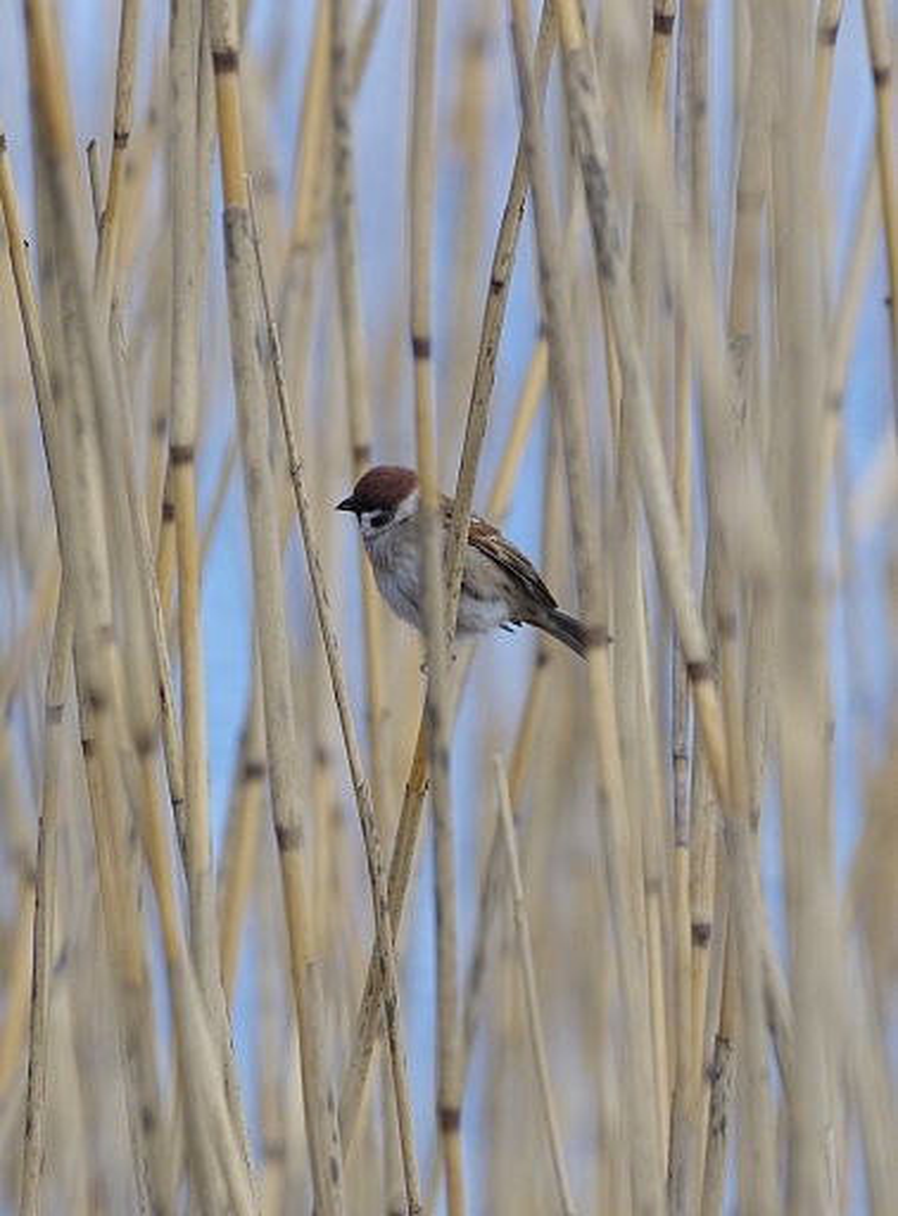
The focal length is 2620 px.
What's the bird at pixel 483,564's width, in metres?
roughly 0.06 meters
How far does the bird at pixel 483,564 extend at its longest, in metres?
roughly 0.13 meters
Could you estimate how far the bird at pixel 483,564 is from the camera, in metres?
roughly 1.21 meters
